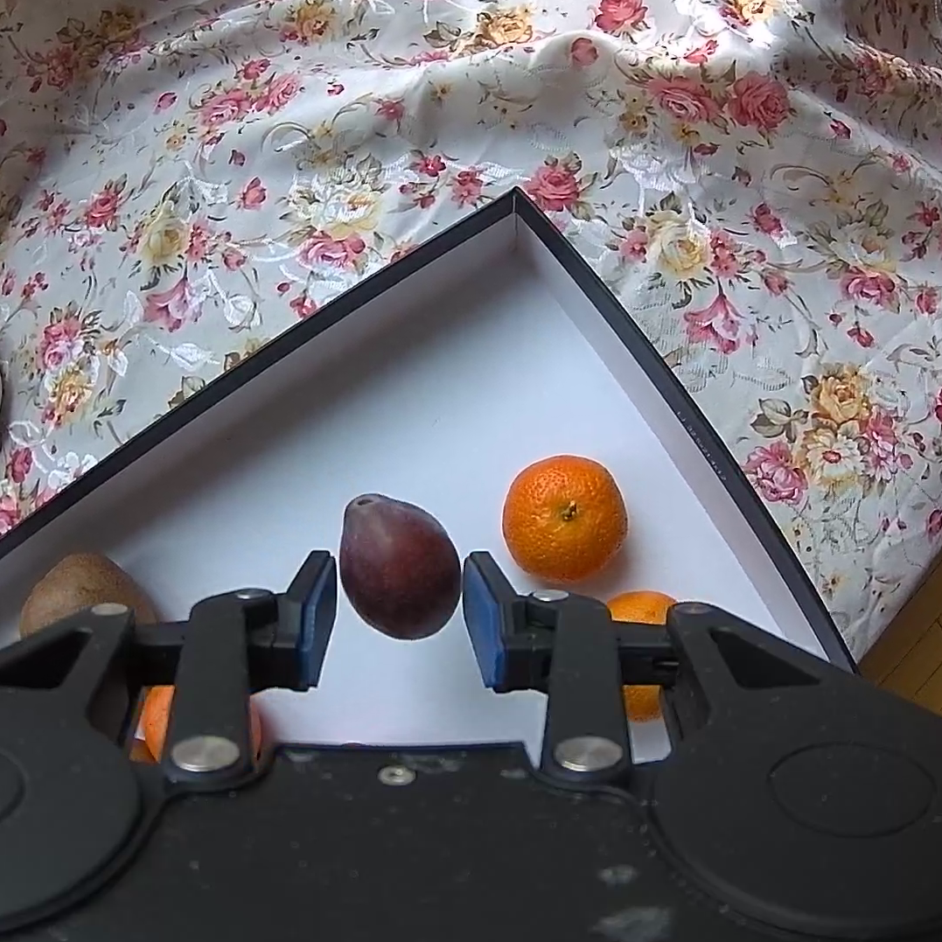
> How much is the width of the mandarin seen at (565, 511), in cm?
About 4.0 cm.
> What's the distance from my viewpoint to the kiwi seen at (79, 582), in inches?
About 8.1 in.
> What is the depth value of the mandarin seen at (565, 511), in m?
About 0.192 m.
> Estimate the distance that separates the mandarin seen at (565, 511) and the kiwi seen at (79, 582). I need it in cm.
About 16.8 cm.
